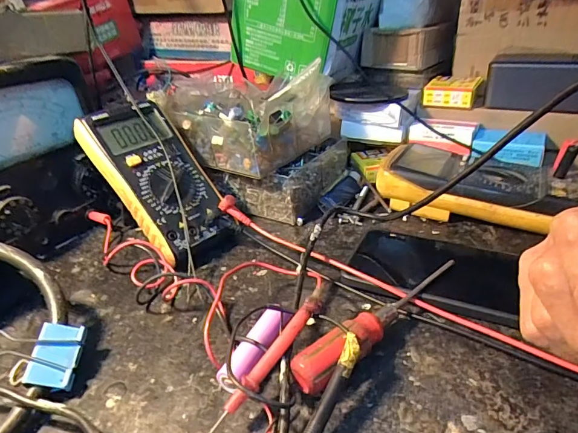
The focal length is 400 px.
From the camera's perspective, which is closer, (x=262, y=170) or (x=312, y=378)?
(x=312, y=378)

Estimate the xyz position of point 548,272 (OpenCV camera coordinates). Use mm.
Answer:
(112, 24, 173)

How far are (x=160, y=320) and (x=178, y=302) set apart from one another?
0.022 m

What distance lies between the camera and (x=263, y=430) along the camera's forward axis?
0.222 m

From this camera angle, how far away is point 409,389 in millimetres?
236

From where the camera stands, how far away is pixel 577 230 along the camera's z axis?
0.532ft

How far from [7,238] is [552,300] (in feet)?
1.410

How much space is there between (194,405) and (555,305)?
0.200 m

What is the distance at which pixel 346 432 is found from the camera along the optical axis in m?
0.217

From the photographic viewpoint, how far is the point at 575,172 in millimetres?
383

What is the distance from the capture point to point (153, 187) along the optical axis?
0.375m

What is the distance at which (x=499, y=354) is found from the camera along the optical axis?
0.825 feet

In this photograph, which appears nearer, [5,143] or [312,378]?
[312,378]

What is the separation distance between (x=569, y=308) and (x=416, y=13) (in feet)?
1.342

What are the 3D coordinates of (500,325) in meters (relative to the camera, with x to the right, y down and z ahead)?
(0.144, 0.074, 0.272)

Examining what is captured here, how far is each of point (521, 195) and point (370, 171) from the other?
0.166 metres

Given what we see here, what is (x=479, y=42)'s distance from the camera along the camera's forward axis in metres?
0.464

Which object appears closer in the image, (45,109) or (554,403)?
(554,403)

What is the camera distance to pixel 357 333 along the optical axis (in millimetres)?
249

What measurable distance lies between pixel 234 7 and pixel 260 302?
35.3 cm

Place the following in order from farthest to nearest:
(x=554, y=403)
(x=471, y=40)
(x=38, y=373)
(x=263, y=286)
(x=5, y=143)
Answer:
(x=471, y=40), (x=5, y=143), (x=263, y=286), (x=38, y=373), (x=554, y=403)

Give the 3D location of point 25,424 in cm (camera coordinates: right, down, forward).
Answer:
(-15.7, 12.4, 23.9)

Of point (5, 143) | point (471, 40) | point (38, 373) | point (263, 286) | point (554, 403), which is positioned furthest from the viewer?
point (471, 40)
